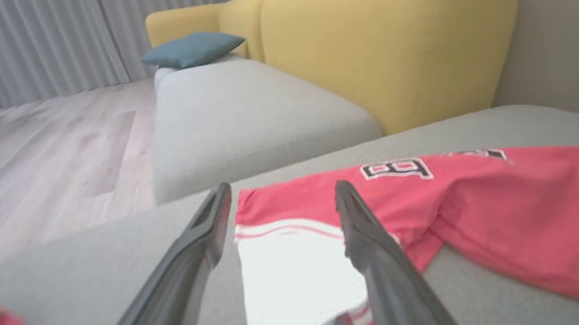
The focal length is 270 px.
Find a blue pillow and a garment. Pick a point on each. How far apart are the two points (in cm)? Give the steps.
Blue pillow: pixel (192, 50), depth ≈ 146.6 cm
Garment: pixel (523, 205), depth ≈ 22.8 cm
Offset in the image plane ≈ 98.5 cm
Depth offset = 146.6 − 22.8 = 123.8 cm
Straight-line distance = √(offset in the image plane² + depth offset²) = √(98.5² + 123.8²) = 158.2 cm
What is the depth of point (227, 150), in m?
0.566
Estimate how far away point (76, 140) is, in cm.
167.9
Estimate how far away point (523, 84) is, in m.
0.650
